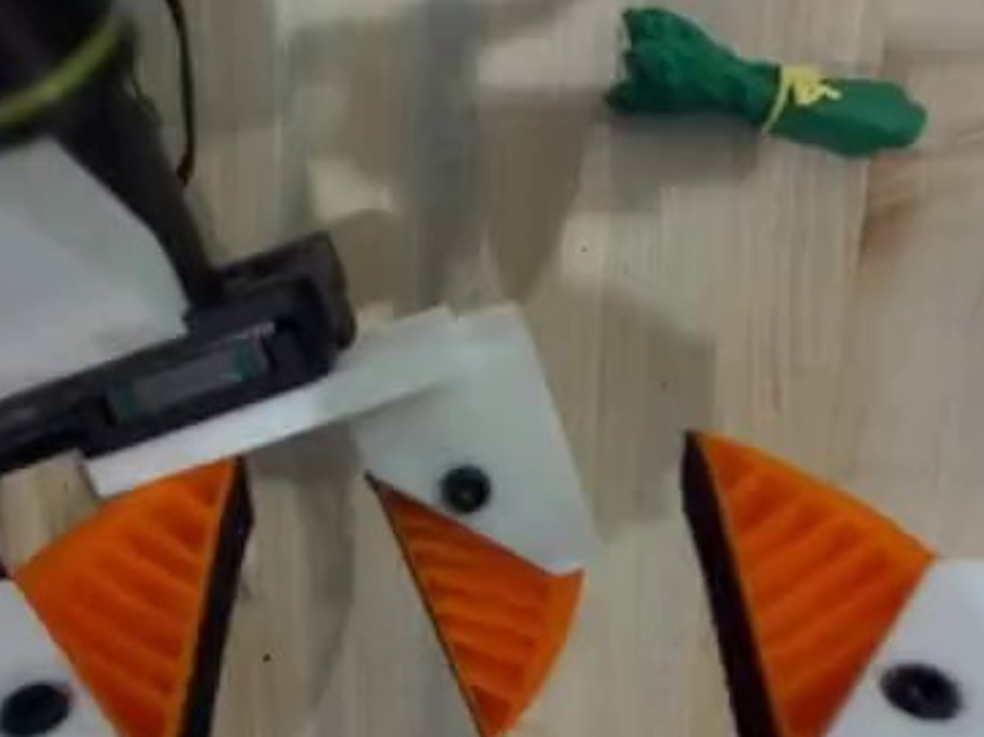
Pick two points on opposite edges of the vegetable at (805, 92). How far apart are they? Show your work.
Physical size ~ 10.1 cm
Endpoints: (622, 57), (926, 115)
Size in pixels = sqrt((926 - 622)**2 + (115 - 57)**2) = 309 px
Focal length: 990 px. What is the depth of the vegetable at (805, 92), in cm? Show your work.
Depth = focal length * physical size / size in pixels = 990 * 10.1 / 309 = 32.4 cm
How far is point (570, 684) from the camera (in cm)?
41.3
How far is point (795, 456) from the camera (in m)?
0.384
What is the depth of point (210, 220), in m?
0.360
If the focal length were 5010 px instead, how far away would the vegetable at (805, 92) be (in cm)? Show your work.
Depth = focal length * physical size / size in pixels = 5010 * 10.1 / 309 = 163.8 cm
